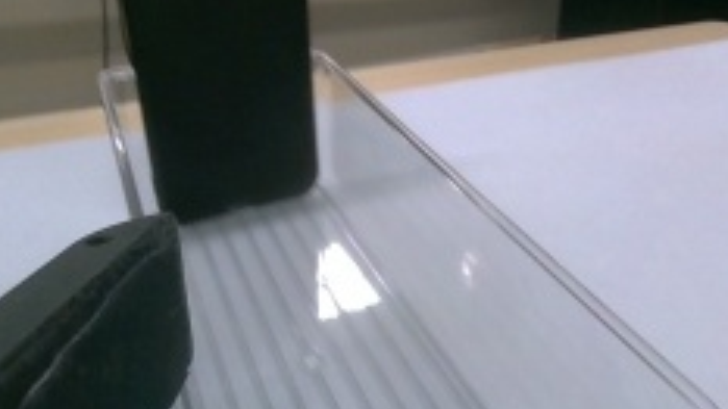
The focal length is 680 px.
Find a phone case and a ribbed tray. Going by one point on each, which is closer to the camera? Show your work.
Phone case: at (210, 17), depth: about 28.4 cm
Ribbed tray: at (395, 369), depth: about 24.9 cm
Comparison: 24.9 < 28.4
Answer: ribbed tray
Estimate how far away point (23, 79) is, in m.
1.34
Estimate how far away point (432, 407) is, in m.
0.23
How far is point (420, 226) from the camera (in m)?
0.27
